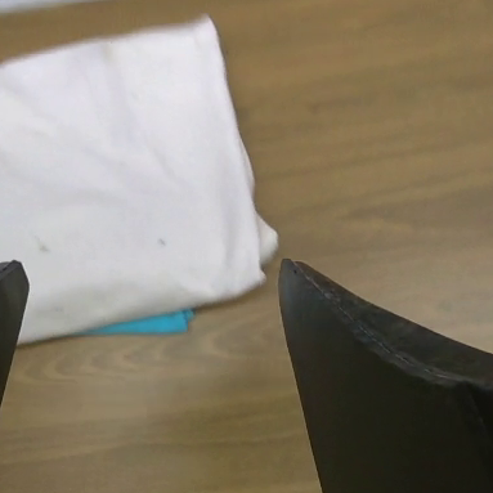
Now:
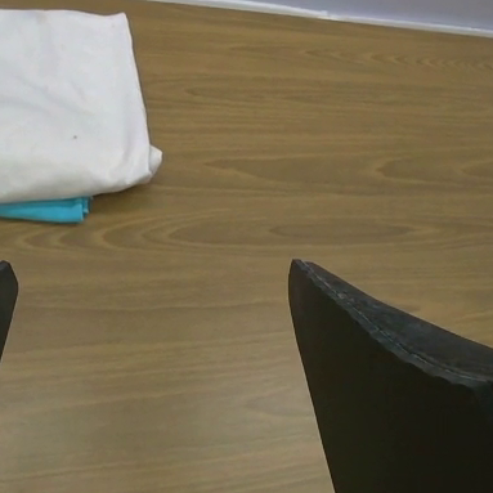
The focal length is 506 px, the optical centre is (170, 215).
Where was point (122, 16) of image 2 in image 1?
[207, 23]
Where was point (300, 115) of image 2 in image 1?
[474, 114]
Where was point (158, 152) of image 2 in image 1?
[272, 233]
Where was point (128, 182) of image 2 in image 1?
[235, 291]
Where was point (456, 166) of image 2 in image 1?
out of view
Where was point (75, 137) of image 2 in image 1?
[162, 239]
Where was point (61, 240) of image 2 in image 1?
[165, 353]
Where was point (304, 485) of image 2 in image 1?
out of view
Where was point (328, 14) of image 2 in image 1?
out of view
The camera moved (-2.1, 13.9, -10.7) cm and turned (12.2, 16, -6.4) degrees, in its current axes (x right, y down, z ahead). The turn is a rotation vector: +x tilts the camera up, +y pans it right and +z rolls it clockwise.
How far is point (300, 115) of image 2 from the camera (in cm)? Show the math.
Same point in image 1: (474, 114)
Lens distortion: small
Without the rotation = (474, 114) rotated by (-12.2, -16, 6.4) degrees = (305, 251)
Disparity in y = 251 - 115 = 136 px
Pixels from centre = 251 - 215 = 36 px
Depth = (focal length · move down - pixels from centre · move ahead) / disparity = (506 · 13.9 - 36 · (-10.7)) / 136 = (7033.4 - (-385.2)) / 136 = 7418.6 / 136 = 54.5 cm
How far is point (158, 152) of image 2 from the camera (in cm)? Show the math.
Same point in image 1: (272, 233)
Lens distortion: small
Without the rotation = (272, 233) rotated by (-12.2, -16, 6.4) degrees = (121, 346)
Disparity in y = 346 - 152 = 194 px
Pixels from centre = 346 - 215 = 131 px
Depth = (focal length · move down - pixels from centre · move ahead) / disparity = (506 · 13.9 - 131 · (-10.7)) / 194 = (7033.4 - (-1401.7)) / 194 = 8435.1 / 194 = 43.5 cm
